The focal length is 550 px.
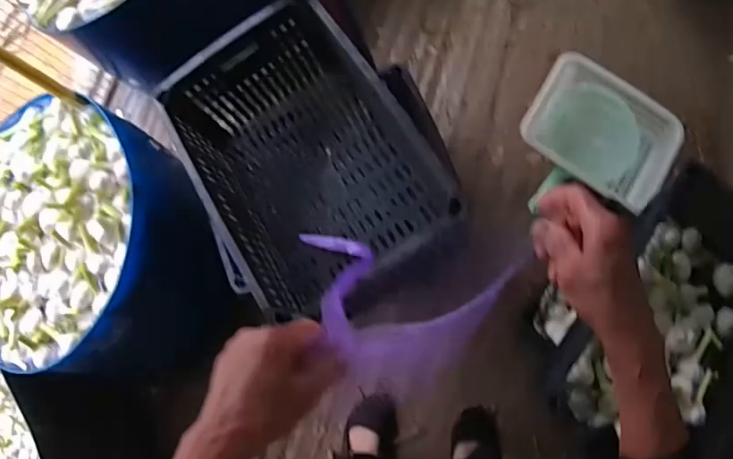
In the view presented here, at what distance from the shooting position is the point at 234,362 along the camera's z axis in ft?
1.175

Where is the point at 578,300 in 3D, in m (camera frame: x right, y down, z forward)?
(0.150, 0.047, 0.365)

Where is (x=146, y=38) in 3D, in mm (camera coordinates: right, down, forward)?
(-524, -474, 1199)

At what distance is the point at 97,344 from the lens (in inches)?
35.78

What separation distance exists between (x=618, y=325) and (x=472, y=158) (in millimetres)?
950

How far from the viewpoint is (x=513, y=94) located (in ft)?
4.247

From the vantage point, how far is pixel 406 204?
3.007 feet

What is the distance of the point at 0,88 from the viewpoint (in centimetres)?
247.5

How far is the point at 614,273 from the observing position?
351 millimetres

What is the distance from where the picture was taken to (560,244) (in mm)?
395

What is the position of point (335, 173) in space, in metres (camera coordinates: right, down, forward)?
(-0.053, -0.096, 0.944)

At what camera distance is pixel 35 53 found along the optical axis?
2.440 m

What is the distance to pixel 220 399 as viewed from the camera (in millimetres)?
343
